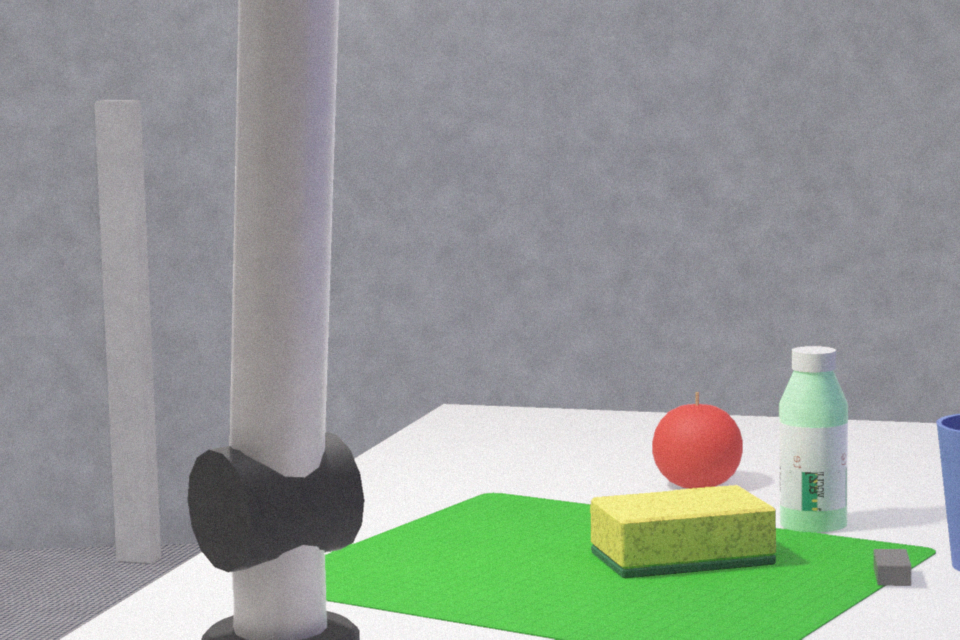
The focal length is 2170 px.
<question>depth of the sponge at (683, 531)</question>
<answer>5 feet</answer>
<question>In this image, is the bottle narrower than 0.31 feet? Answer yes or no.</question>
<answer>Yes</answer>
